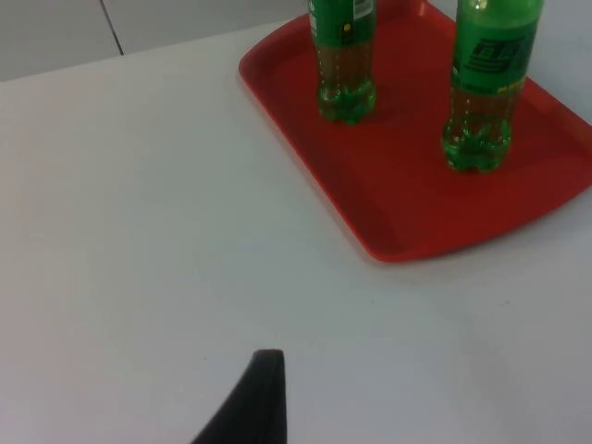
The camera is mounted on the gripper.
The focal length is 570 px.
How far do you reckon the point at (204, 240) is from the point at (324, 298)?
(1) 0.126 m
(2) 0.271 m
=> (1) 0.126 m
Can you see whether the point at (294, 204) or the point at (125, 410) is farther from the camera?
(1) the point at (294, 204)
(2) the point at (125, 410)
=> (1) the point at (294, 204)
Verify: the point at (30, 370) has smaller depth from the camera than the point at (332, 160).
(1) Yes
(2) No
=> (1) Yes
If I drew a straight line from the point at (125, 410) to the point at (30, 370), how long would it be?
(1) 0.183 m
(2) 0.062 m
(3) 0.089 m
(4) 0.128 m
=> (3) 0.089 m
Looking at this photo, what's the depth of the point at (159, 283)?
(1) 0.693 m
(2) 0.487 m
=> (2) 0.487 m
I want to know how far the point at (204, 240) is from the camera.
(1) 0.991 m
(2) 0.513 m
=> (2) 0.513 m
what is distance of the point at (324, 298) to the camera
(1) 0.463 m
(2) 0.681 m
=> (1) 0.463 m
